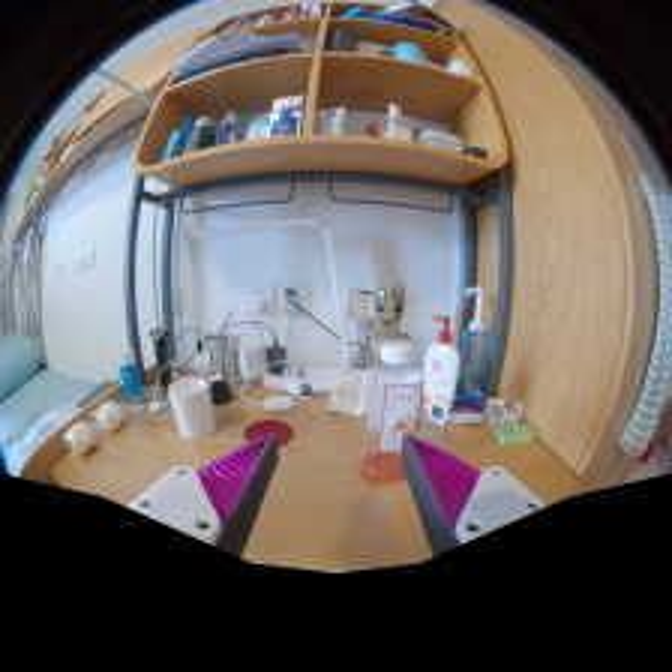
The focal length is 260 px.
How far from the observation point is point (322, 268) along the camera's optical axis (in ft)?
2.166

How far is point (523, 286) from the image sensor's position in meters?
0.428

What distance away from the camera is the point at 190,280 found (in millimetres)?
654

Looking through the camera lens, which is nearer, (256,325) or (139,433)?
(139,433)

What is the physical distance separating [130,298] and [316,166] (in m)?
0.509

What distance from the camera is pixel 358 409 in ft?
1.619

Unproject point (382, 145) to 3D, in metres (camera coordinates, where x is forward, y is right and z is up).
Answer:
(0.358, 0.078, 0.325)

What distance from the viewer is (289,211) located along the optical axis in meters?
0.625

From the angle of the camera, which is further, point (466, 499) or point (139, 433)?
point (139, 433)

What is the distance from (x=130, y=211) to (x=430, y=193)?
77.0 centimetres

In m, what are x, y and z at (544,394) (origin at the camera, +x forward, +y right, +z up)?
(0.355, 0.379, -0.109)

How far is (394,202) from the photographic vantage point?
0.628m

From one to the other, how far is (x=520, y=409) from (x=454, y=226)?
508 millimetres

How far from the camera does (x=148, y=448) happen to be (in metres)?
0.322

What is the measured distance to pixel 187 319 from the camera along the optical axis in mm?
677

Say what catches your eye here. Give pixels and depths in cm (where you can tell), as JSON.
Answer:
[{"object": "clear plastic cup", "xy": [394, 409]}, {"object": "red round disc", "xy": [271, 427]}, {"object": "wooden desk", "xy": [325, 511], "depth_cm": 26.0}, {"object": "white cup", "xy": [190, 409], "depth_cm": 36.4}]

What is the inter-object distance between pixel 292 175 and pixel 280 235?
0.589 feet

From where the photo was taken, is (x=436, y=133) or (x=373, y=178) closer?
(x=436, y=133)
